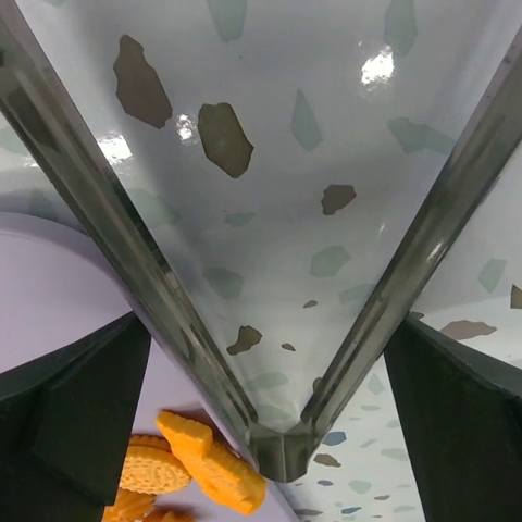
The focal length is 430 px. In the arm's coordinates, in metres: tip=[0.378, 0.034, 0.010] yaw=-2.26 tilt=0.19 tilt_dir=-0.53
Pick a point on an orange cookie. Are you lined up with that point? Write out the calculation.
Orange cookie: pixel (233, 484)
Spot straight below the gripper: (265, 312)
Error right in the image ≈ -0.014 m
Error up in the image ≈ -0.083 m
Image right, in the arm's axes = (cos(yaw), sin(yaw)) = (cos(-2.26), sin(-2.26)) = (-0.636, -0.772)
Image up, in the arm's axes = (-sin(yaw), cos(yaw)) = (0.772, -0.636)
Move = error right * image right + error up * image up = -0.014 * (-0.636, -0.772) + (-0.083) * (0.772, -0.636) = (-0.055, 0.064) m
Goal = tip + move = (0.378, 0.034) + (-0.055, 0.064) = (0.323, 0.098) m
Distance to move = sqrt((-0.055)^2 + 0.064^2) = 0.084 m
Lined up (within 0.02 m)? 0.084 >= 0.02, so no
